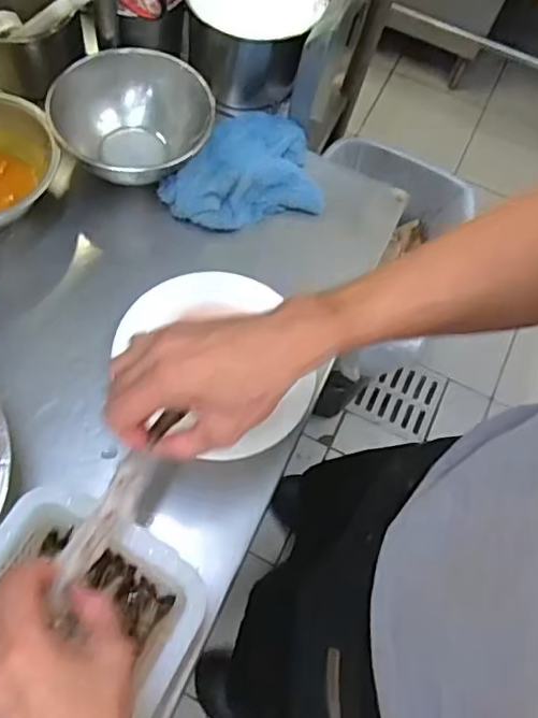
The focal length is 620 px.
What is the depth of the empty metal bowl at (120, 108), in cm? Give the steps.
Edges: (45, 112), (216, 112)
Physical size ≈ 18.6 cm
Size in pixels = 216 − 45 = 171 px
Depth = focal length × physical size ÷ size in pixels = 620 × 18.6 ÷ 171 = 67.4 cm
